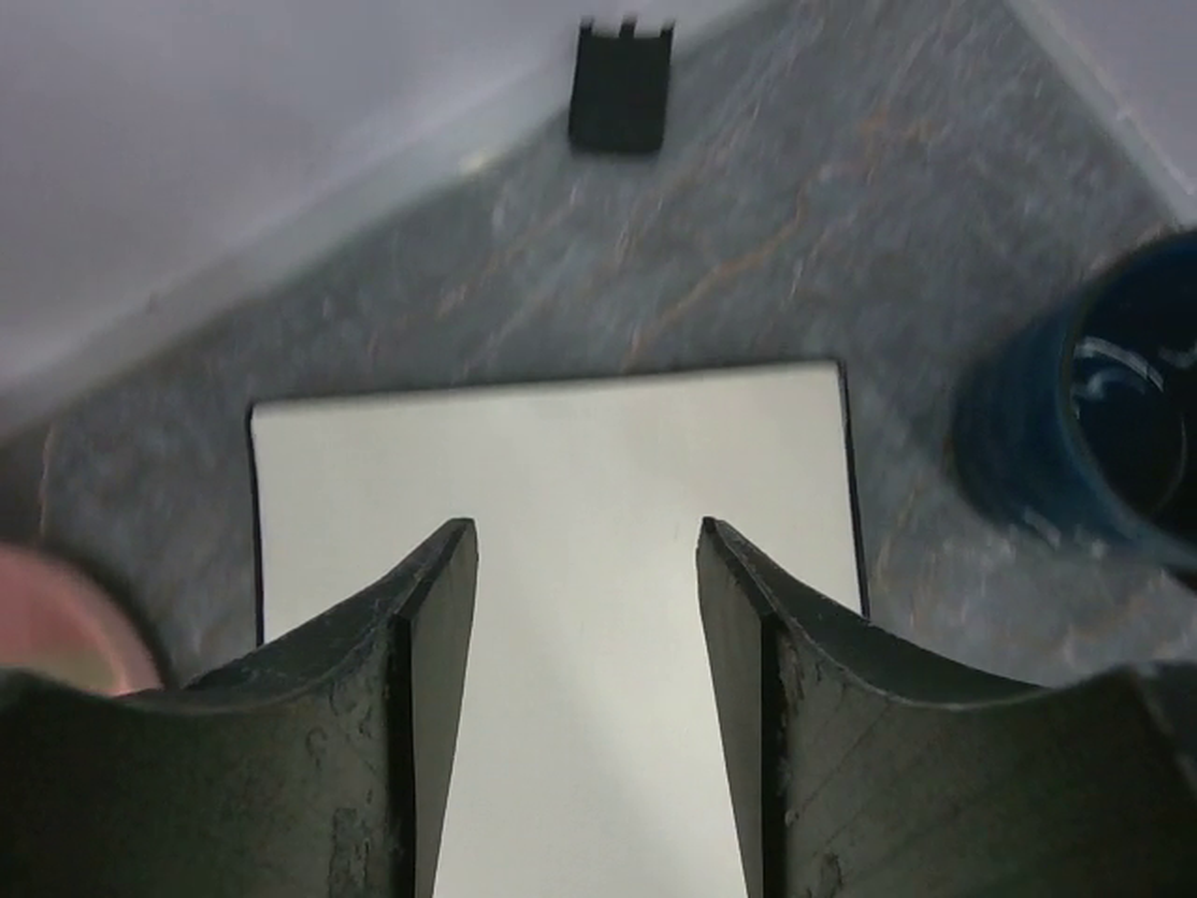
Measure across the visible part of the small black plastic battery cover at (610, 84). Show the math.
Real span ~ 3.7 cm
Opposite edges: (575, 81), (667, 89)
Span in the image = sqrt((667 - 575)**2 + (89 - 81)**2) = 92 px
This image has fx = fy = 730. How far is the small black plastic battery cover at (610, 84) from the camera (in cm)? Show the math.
Distance from the camera = focal length * real span / span in the image = 730 * 3.7 / 92 = 29.4 cm
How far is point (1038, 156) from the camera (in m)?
0.282
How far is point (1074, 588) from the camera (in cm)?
25.6
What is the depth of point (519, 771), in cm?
25.0
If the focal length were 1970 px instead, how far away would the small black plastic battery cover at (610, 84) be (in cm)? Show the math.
Distance from the camera = focal length * real span / span in the image = 1970 * 3.7 / 92 = 79.2 cm
